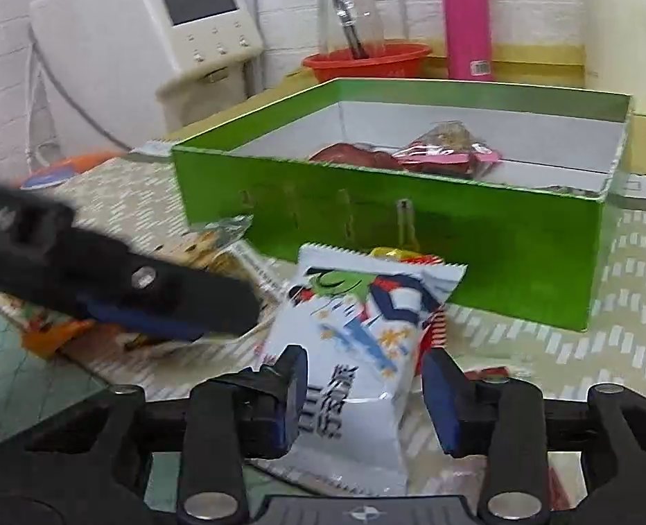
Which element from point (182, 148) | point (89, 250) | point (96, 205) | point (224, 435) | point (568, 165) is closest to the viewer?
point (224, 435)

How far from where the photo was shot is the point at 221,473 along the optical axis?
6.5 cm

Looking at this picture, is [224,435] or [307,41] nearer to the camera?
[224,435]

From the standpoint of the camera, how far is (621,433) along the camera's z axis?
66mm

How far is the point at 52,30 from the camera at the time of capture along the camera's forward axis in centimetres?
84.1

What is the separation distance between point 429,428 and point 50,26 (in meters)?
1.017

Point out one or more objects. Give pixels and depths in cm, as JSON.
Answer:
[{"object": "green box", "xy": [399, 222], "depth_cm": 25.0}]

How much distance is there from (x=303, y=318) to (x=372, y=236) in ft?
0.284

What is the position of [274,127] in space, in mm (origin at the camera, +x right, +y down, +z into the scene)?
(-41, -112, 419)

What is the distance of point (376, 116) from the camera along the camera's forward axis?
18.28 inches

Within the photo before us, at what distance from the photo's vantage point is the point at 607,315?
8.80 inches

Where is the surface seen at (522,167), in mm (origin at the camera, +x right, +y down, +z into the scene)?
(163, -77, 393)

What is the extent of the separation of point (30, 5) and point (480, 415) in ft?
3.734

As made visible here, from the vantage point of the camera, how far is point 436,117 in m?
0.430

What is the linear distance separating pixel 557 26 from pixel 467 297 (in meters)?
0.567

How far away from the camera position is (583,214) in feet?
0.623

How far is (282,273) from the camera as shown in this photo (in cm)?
30.4

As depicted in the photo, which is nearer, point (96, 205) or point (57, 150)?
point (96, 205)
